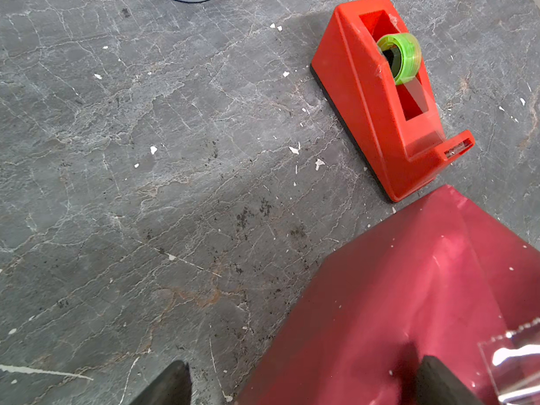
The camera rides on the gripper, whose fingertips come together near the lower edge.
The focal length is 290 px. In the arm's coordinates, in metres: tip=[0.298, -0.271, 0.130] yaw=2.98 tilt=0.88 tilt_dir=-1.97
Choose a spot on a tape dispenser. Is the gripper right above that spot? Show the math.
Tape dispenser: at (366, 98)
Going straight down, the gripper lands at: (300, 381)
Gap right in the picture: about 0.079 m
Gap up in the picture: about 0.185 m
Picture right, in the arm's axes = (cos(yaw), sin(yaw)) = (cos(2.98), sin(2.98)) = (-0.987, 0.161)
Picture up, in the arm's axes = (-sin(yaw), cos(yaw)) = (-0.161, -0.987)
Move = gap right * picture right + gap up * picture up = 0.079 * (-0.987, 0.161) + 0.185 * (-0.161, -0.987) = (-0.108, -0.170) m
Goal = tip + move = (0.298, -0.271) + (-0.108, -0.170) = (0.190, -0.441) m
Length of the move = sqrt((-0.108)^2 + (-0.170)^2) = 0.201 m
Lined up (within 0.02 m)? 0.201 >= 0.02, so no
